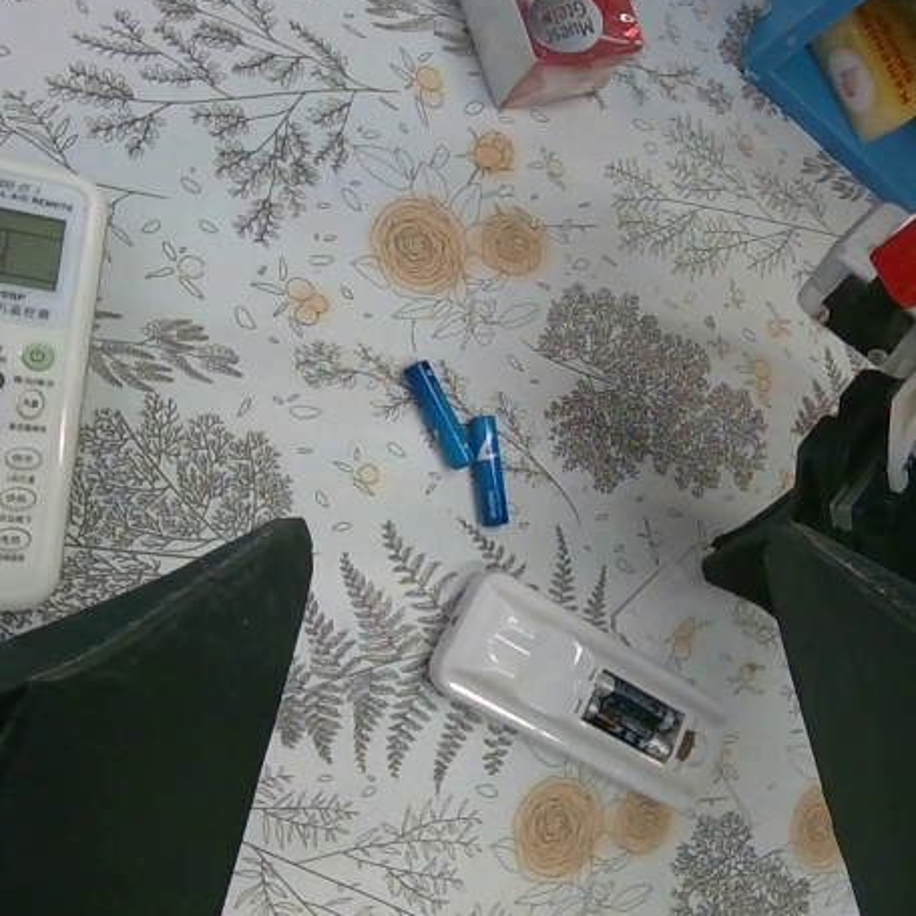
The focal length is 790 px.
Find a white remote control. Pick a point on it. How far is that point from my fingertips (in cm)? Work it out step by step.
Where the fingertips would meet: pixel (539, 542), depth: about 14.9 cm
White remote control: pixel (11, 234), depth: about 22.8 cm
Ahead = object depth - fingertip depth = 22.8 - 14.9 = 7.9 cm
Right of the fingertips: about -15.5 cm
Down from the fingertips: about -8.0 cm
Distance = sqrt(ahead^2 + right^2 + down^2) = sqrt(7.9^2 + (-15.5)^2 + (-8.0)^2) = 19.1 cm
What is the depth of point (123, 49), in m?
0.27
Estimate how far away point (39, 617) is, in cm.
24.0
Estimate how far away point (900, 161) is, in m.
0.44
